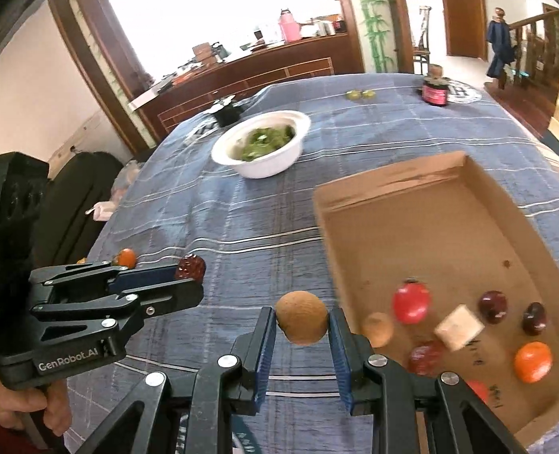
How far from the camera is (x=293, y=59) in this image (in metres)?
0.929

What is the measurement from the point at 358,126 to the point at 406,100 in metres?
0.161

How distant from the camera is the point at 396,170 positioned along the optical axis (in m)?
0.251

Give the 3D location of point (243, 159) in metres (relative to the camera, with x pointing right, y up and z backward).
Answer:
(-0.048, 0.090, -0.318)

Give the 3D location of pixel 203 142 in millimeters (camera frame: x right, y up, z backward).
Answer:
(-176, 196, -522)

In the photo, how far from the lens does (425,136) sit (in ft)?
1.073

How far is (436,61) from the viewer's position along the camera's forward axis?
1.804 m

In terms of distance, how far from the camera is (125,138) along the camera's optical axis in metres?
1.377

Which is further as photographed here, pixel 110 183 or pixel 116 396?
pixel 110 183

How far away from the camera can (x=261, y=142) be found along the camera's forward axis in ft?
1.181

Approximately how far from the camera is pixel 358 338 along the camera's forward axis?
88mm

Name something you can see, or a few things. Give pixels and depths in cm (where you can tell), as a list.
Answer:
- red tomato (411, 304): 16.0 cm
- orange fruit (533, 362)
- round tan longan (302, 322): 10.8 cm
- pale cube (458, 327): 13.3 cm

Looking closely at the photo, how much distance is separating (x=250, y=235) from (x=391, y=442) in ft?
0.886

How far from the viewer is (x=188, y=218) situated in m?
0.357

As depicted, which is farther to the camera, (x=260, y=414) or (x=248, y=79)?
(x=248, y=79)

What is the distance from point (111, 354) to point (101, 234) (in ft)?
1.622

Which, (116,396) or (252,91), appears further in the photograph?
(252,91)

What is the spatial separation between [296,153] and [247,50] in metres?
1.042
